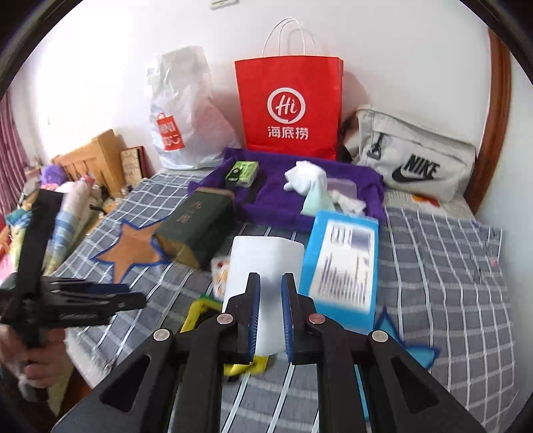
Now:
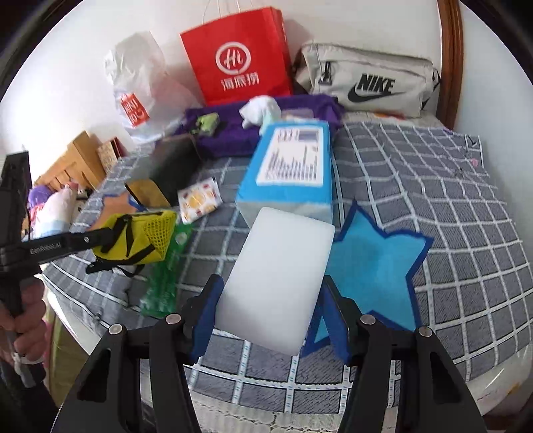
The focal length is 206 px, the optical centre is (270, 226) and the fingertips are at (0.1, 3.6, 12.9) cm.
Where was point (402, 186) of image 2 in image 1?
[428, 297]
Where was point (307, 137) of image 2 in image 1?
[360, 243]
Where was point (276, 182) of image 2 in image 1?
[329, 301]
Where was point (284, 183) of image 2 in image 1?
[336, 303]
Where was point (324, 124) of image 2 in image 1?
[375, 224]
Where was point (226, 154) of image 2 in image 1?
[266, 224]
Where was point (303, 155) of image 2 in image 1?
[355, 269]
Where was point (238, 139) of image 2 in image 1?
[282, 213]
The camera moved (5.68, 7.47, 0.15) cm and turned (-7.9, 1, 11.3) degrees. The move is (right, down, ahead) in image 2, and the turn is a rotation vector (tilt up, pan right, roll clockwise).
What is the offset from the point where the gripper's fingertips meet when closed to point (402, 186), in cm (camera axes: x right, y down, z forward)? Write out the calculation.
Match in image 1: (428, 297)
Lens distortion: too large to triangulate
Estimated depth ≈ 21.9 cm
Right of the camera ≈ 16.8 cm
Down from the camera ≈ -5.1 cm
Offset = (right, down, depth) - fingertips = (16.8, -5.1, 21.9) - (0.1, 3.6, 12.9) = (16.7, -8.7, 9.0) cm
Between the fingers? no
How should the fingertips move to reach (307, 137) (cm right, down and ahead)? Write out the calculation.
Match in image 1: (360, 243)
Lens distortion: too large to triangulate
Estimated depth ≈ 22.9 cm
Right of the camera ≈ 4.5 cm
Down from the camera ≈ -10.8 cm
Offset = (right, down, depth) - fingertips = (4.5, -10.8, 22.9) - (0.1, 3.6, 12.9) = (4.4, -14.4, 10.0) cm
Between the fingers? no
